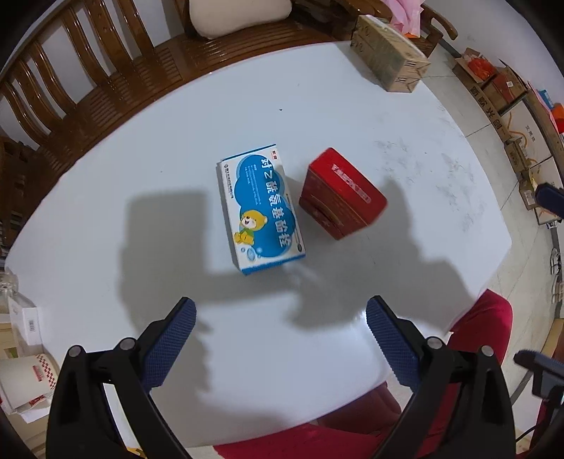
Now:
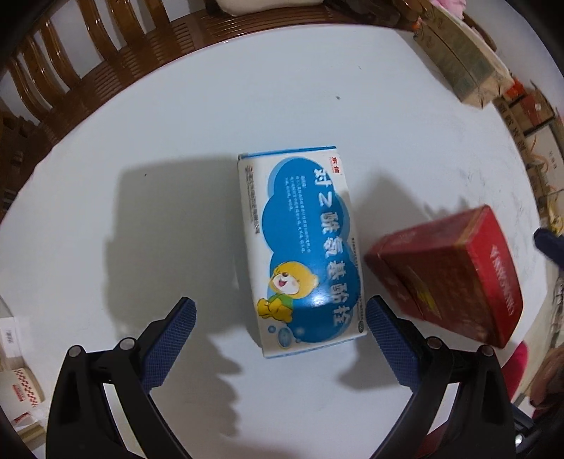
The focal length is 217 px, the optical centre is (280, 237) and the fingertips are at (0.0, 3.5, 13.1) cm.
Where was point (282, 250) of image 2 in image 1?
[246, 205]
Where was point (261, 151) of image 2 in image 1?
[232, 155]
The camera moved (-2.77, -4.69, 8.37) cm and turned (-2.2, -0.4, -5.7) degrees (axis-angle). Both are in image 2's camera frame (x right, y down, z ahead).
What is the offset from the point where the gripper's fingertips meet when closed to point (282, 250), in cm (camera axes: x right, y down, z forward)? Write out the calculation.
Match in image 1: (246, 205)
Lens distortion: small
Without the rotation = (246, 205) rotated by (2.2, 0.4, 5.7) degrees = (251, 193)
Parallax in y = 193 - 250 = -57 px
Pixels from centre = 193 - 237 = -44 px
Depth = (focal length × move down - pixels from centre × move ahead) / parallax = (217 × (-4.69) - (-44) × 8.37) / (-57) = (-1017.73 - (-368.28)) / (-57) = -649.45 / (-57) = 11.4 cm
Right of the camera = (x - centre x) × depth / focal length = (282 - 280) × 11.4 / 217 = 0.1 cm
Down from the camera = (y - centre y) × depth / focal length = (250 - 237) × 11.4 / 217 = 0.7 cm
Offset = (right, down, depth) - fingertips = (0.1, 0.7, 11.4) - (0.0, 3.5, 13.1) = (0.1, -2.8, -1.7) cm
If I closed now, would that point be between the fingertips? no
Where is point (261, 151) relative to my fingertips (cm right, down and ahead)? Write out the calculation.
Match in image 1: (232, 155)
Lens distortion: too large to triangulate
Depth ≈ 13.9 cm
Right of the camera ≈ -1.3 cm
Down from the camera ≈ -5.9 cm
Offset = (right, down, depth) - fingertips = (-1.3, -5.9, 13.9) - (0.0, 3.5, 13.1) = (-1.3, -9.4, 0.8) cm
If I closed now, would that point be between the fingertips? no
